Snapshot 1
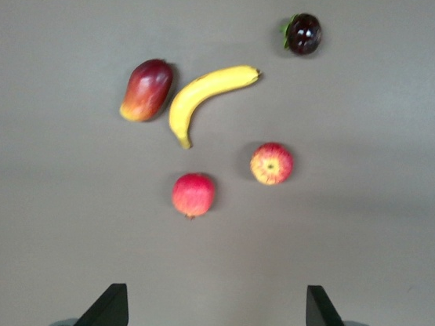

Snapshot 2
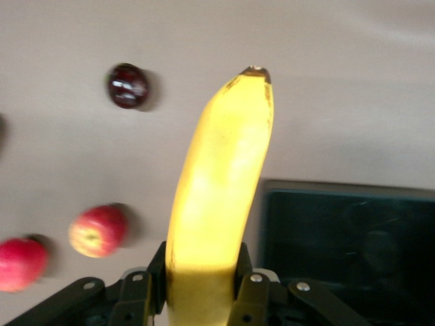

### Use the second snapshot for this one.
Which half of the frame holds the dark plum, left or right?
left

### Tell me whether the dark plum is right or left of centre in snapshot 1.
right

